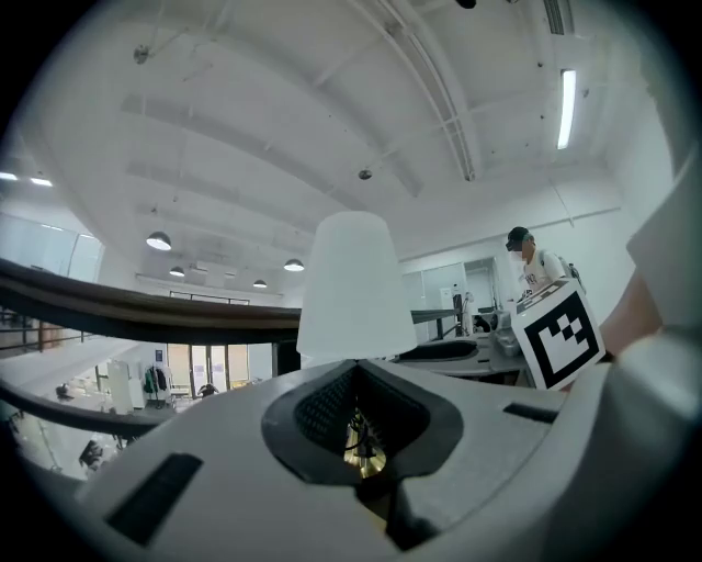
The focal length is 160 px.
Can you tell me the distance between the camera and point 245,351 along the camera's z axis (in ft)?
23.87

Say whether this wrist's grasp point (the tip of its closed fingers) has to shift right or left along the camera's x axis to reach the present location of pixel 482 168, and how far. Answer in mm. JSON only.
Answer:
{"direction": "right", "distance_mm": 2567}

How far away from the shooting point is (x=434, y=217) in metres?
3.30

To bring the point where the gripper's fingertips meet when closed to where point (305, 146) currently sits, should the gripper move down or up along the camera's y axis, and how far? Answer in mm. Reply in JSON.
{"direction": "up", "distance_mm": 2496}

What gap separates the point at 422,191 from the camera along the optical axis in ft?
11.50

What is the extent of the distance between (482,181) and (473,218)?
2.870ft

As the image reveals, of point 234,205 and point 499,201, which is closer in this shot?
point 499,201

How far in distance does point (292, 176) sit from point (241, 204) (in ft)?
5.31

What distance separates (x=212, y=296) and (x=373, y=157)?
8297 mm

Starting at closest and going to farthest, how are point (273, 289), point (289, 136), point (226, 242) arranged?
point (289, 136), point (226, 242), point (273, 289)

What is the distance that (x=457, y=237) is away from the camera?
116.07 inches

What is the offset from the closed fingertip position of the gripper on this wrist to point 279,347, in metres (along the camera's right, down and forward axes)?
(-0.190, 0.117, 0.264)

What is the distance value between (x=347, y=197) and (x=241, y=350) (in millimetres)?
8625

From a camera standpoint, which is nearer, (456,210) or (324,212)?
(456,210)

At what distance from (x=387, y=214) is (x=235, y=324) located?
4376 mm

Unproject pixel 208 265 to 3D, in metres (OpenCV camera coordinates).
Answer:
(-5.259, -0.497, 4.948)

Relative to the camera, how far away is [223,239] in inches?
194.90

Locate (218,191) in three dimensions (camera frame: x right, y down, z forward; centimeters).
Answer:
(-328.6, -214.3, 313.9)

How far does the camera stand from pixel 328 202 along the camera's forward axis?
4.13 m

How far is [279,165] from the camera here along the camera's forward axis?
275.1cm

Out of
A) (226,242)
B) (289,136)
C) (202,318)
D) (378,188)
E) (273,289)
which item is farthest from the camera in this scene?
(273,289)

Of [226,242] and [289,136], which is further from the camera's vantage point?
[226,242]

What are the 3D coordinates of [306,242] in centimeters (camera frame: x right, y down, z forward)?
(-167.4, -133.2, 582.4)

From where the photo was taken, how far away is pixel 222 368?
6.23 m

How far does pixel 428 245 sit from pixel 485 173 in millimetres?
2012

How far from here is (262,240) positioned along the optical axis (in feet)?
17.06

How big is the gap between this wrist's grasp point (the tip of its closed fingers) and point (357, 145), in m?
3.46
